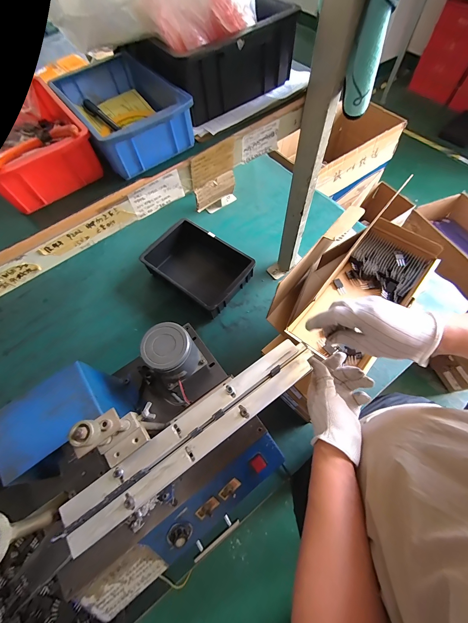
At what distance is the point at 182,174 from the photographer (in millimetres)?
392

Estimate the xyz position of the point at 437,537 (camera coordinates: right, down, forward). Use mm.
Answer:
(164, 182, 207)

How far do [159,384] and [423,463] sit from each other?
39.7cm

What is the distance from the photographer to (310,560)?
273 millimetres

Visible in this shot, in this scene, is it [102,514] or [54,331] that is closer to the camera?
[102,514]

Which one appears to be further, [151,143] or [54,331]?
[54,331]

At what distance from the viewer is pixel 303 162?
19.53 inches

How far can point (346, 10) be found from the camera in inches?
12.52

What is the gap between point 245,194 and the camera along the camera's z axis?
3.161ft

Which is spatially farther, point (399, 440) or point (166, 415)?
point (166, 415)

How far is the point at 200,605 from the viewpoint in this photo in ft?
3.34

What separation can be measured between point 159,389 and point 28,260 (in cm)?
28.3

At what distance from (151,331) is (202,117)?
332 millimetres

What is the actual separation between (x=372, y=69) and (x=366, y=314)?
13.06 inches

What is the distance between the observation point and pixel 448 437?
0.27 meters

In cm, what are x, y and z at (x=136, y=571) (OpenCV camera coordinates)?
(-15.3, 40.8, 40.4)

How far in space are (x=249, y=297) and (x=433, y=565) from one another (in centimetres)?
64.3

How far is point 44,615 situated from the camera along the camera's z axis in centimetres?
49.4

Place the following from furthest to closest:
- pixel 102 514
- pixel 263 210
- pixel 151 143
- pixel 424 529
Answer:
1. pixel 263 210
2. pixel 151 143
3. pixel 102 514
4. pixel 424 529

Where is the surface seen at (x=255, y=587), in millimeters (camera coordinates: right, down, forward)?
(85, 1098, 1022)

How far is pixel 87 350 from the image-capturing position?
0.68 meters

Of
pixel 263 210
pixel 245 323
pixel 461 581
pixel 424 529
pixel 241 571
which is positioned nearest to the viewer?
pixel 461 581

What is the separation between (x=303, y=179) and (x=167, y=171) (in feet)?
0.95
